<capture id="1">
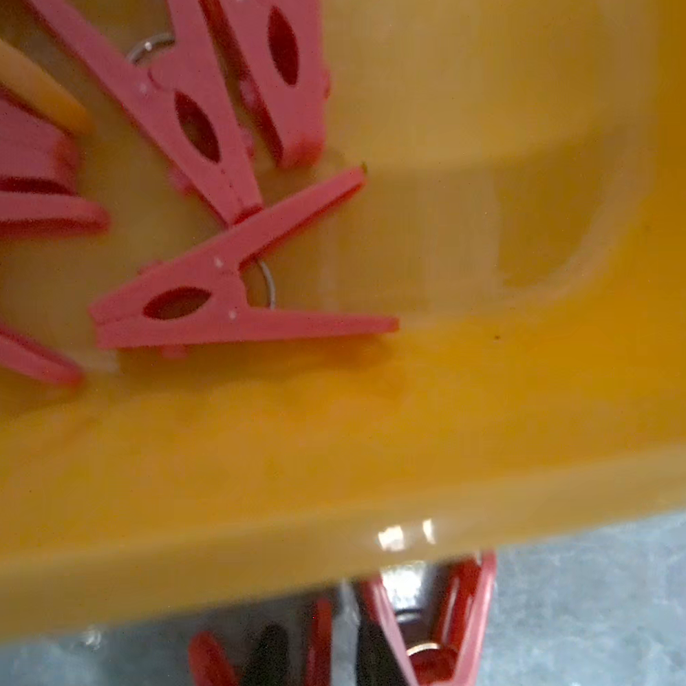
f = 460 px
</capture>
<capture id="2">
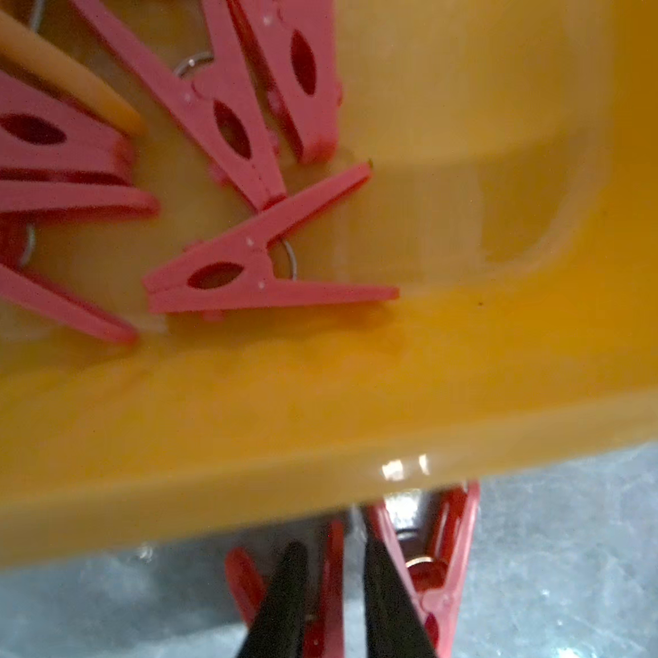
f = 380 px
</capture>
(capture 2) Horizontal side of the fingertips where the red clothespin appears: left
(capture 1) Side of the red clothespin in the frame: left.
